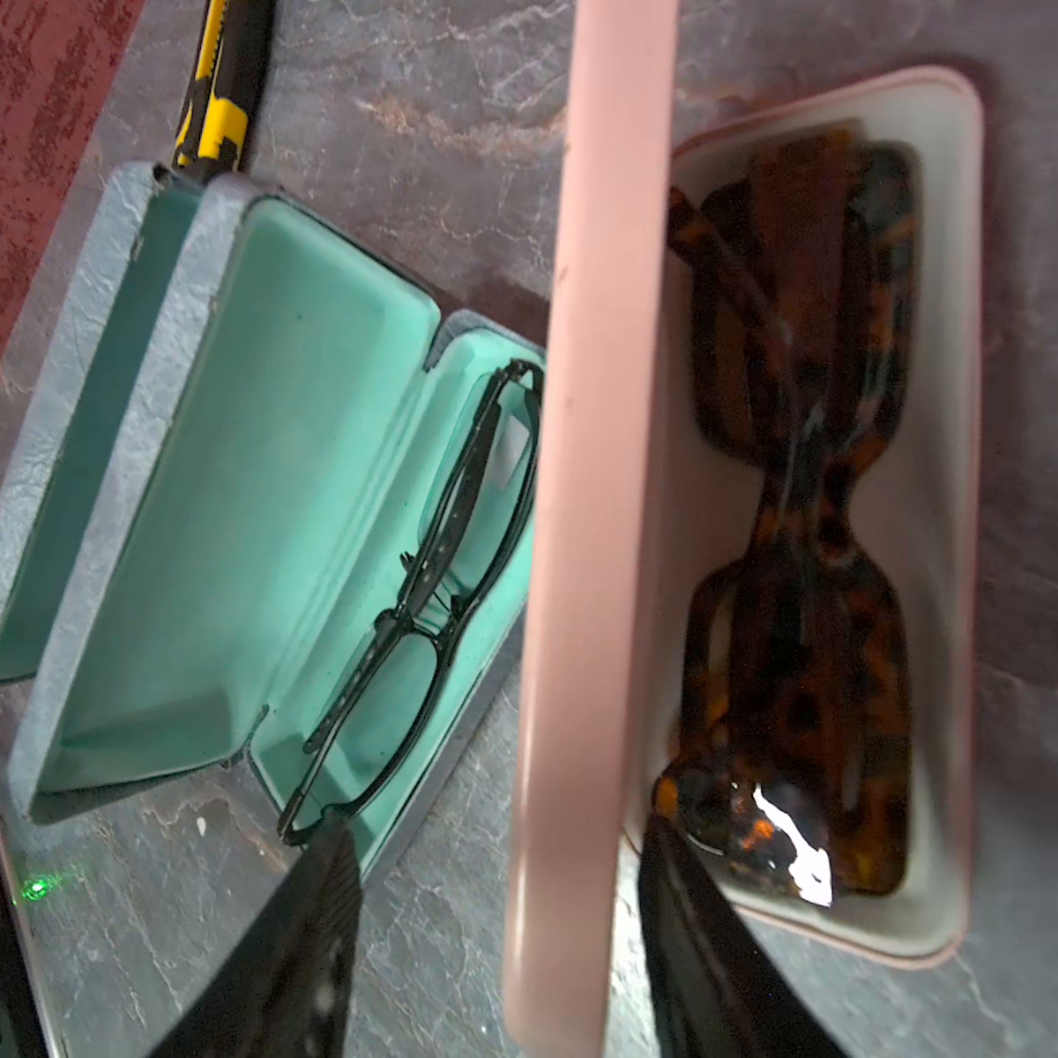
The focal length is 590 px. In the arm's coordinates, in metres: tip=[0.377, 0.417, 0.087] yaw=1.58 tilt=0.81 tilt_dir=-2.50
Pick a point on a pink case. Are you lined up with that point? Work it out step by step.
Pink case: pixel (600, 597)
Spot straight below the gripper: (638, 770)
Offset right in the image ≈ 0.023 m (as if seen from straight overhead; perspective puts the point's pixel left of the landing spot)
Offset up in the image ≈ 0.038 m
Image right, in the arm's axes = (cos(yaw), sin(yaw)) = (cos(1.58), sin(1.58)) = (-0.009, 1.000)
Image up, in the arm's axes = (-sin(yaw), cos(yaw)) = (-1.000, -0.009)
Move = offset right * image right + offset up * image up = 0.023 * (-0.009, 1.000) + 0.038 * (-1.000, -0.009) = (-0.038, 0.023) m
Goal = tip + move = (0.377, 0.417) + (-0.038, 0.023) = (0.339, 0.440) m
Distance to move = sqrt((-0.038)^2 + 0.023^2) = 0.044 m
Lined up (within 0.02 m)? 0.044 >= 0.02, so no
